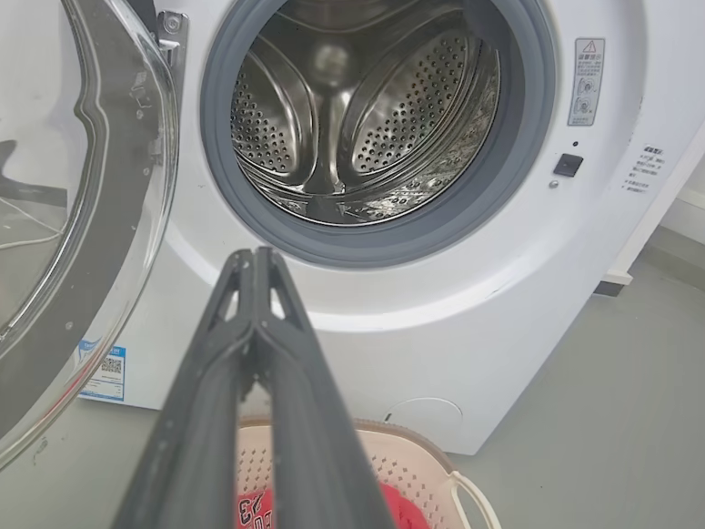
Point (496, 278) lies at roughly 56.3 centimeters from the camera.
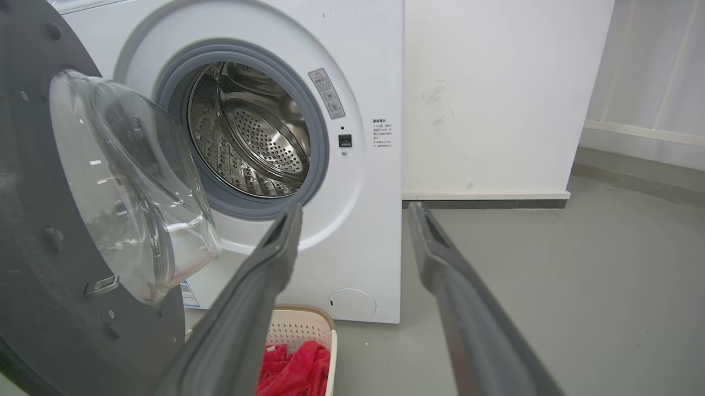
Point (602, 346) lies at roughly 59.1 centimeters from the camera.
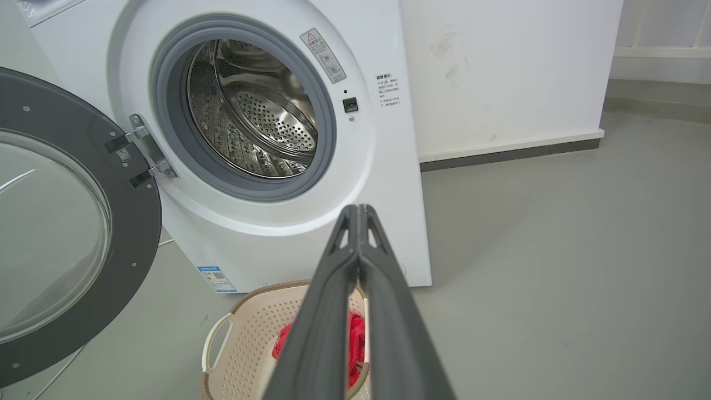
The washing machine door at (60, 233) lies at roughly 42.1 centimeters from the camera.
